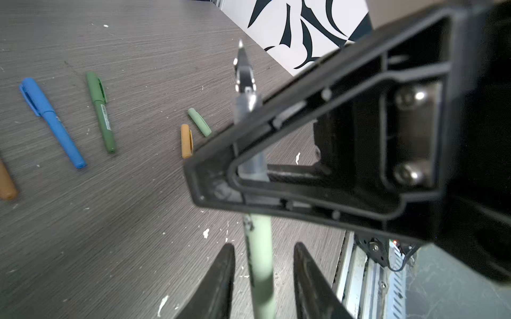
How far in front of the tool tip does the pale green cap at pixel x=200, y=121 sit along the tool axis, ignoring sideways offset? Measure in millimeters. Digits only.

242

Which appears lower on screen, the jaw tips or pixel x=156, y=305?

pixel x=156, y=305

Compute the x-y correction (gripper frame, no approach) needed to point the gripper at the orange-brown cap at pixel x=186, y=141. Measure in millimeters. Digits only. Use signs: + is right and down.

(-116, 24)

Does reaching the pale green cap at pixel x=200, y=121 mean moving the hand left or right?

left

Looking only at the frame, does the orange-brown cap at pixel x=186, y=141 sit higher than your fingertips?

yes

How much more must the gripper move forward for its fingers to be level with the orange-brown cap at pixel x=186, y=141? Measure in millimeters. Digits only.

200

